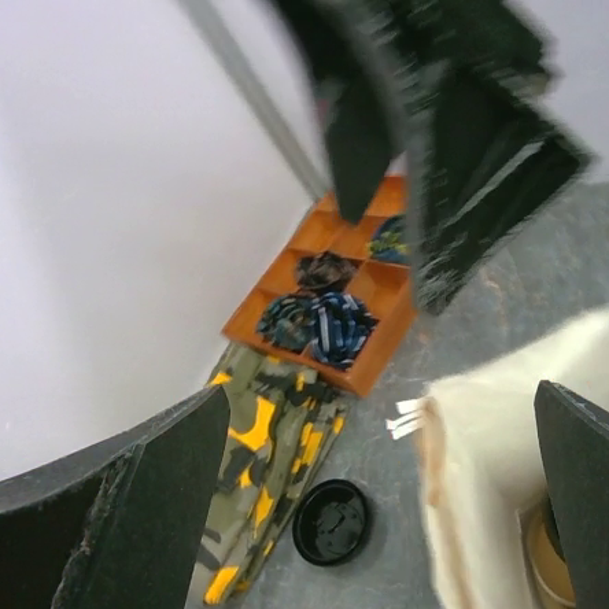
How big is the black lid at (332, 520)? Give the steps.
Real size ≈ 8.8 cm
Opposite edges: (312, 562), (351, 483)
Apparent size = sqrt((351 - 312)^2 + (562 - 483)^2) = 88 px
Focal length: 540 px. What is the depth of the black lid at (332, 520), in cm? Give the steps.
Distance = focal length * real size / apparent size = 540 * 8.8 / 88 = 54.0 cm
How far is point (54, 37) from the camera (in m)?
0.62
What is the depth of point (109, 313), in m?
0.69
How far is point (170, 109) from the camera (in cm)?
74.7
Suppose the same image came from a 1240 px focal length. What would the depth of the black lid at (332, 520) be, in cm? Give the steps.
Distance = focal length * real size / apparent size = 1240 * 8.8 / 88 = 124.0 cm
